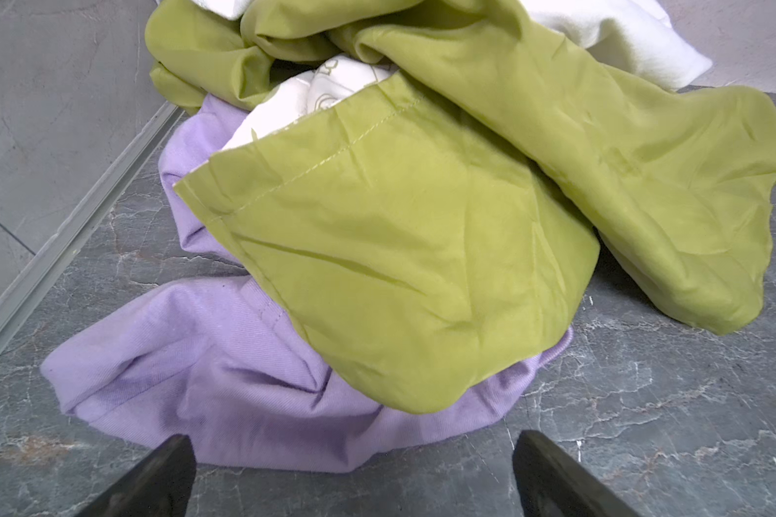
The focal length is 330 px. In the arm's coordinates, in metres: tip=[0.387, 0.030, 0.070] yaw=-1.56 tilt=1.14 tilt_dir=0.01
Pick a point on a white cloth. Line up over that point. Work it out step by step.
White cloth: at (616, 22)
Going straight down, the gripper lands at: (353, 491)
Error right in the picture ≈ 0.135 m
Error up in the picture ≈ 0.175 m
Picture right, in the arm's axes = (cos(yaw), sin(yaw)) = (cos(-1.56), sin(-1.56)) = (0.011, -1.000)
Picture up, in the arm's axes = (-sin(yaw), cos(yaw)) = (1.000, 0.011)
Move = error right × picture right + error up × picture up = 0.135 × (0.011, -1.000) + 0.175 × (1.000, 0.011) = (0.176, -0.133) m
New position = tip + move = (0.387, 0.030) + (0.176, -0.133) = (0.563, -0.103) m
Distance to move = √(0.176² + (-0.133)²) = 0.221 m
Lined up before moving (within 0.02 m)? 0.221 ≥ 0.02, so no
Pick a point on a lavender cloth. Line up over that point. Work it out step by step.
Lavender cloth: at (200, 364)
Going straight down, the gripper lands at: (353, 491)
Error right in the picture ≈ -0.072 m
Error up in the picture ≈ 0.048 m
Picture right, in the arm's axes = (cos(yaw), sin(yaw)) = (cos(-1.56), sin(-1.56)) = (0.011, -1.000)
Picture up, in the arm's axes = (-sin(yaw), cos(yaw)) = (1.000, 0.011)
Move = error right × picture right + error up × picture up = -0.072 × (0.011, -1.000) + 0.048 × (1.000, 0.011) = (0.047, 0.073) m
New position = tip + move = (0.387, 0.030) + (0.047, 0.073) = (0.434, 0.103) m
Distance to move = √(0.047² + 0.073²) = 0.087 m
Lined up before moving (within 0.02 m)? 0.087 ≥ 0.02, so no
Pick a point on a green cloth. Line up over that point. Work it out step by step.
Green cloth: at (396, 220)
Going straight down, the gripper lands at: (353, 491)
Error right in the picture ≈ 0.016 m
Error up in the picture ≈ 0.063 m
Picture right, in the arm's axes = (cos(yaw), sin(yaw)) = (cos(-1.56), sin(-1.56)) = (0.011, -1.000)
Picture up, in the arm's axes = (-sin(yaw), cos(yaw)) = (1.000, 0.011)
Move = error right × picture right + error up × picture up = 0.016 × (0.011, -1.000) + 0.063 × (1.000, 0.011) = (0.063, -0.015) m
New position = tip + move = (0.387, 0.030) + (0.063, -0.015) = (0.450, 0.015) m
Distance to move = √(0.063² + (-0.015)²) = 0.065 m
Lined up before moving (within 0.02 m)? 0.065 ≥ 0.02, so no
